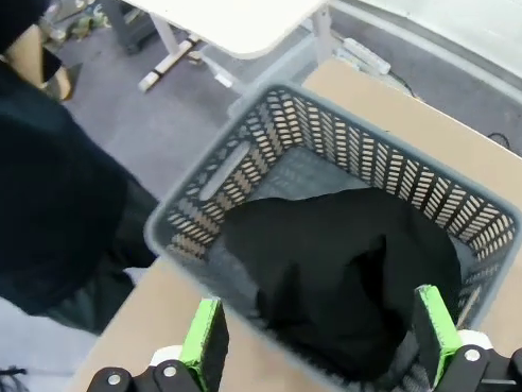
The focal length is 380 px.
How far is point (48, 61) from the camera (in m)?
1.710
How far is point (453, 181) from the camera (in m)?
0.345
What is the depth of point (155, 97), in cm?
172.0
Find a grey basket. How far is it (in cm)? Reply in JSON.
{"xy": [291, 145], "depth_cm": 50.3}
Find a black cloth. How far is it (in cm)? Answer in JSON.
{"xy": [337, 261], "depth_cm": 26.3}
